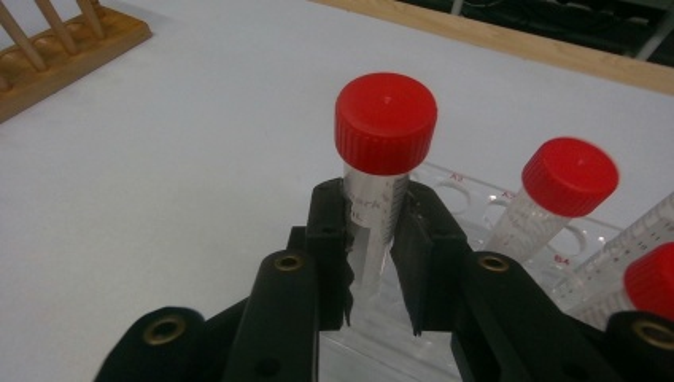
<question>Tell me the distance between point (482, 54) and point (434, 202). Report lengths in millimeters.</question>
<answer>323 millimeters</answer>
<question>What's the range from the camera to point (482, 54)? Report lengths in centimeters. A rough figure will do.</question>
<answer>35 centimeters</answer>
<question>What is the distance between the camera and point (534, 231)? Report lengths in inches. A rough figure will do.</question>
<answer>4 inches</answer>
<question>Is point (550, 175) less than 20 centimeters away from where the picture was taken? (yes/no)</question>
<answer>yes</answer>
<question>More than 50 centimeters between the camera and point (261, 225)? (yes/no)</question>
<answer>no</answer>
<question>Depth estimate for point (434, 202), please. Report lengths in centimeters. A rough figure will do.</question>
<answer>9 centimeters</answer>
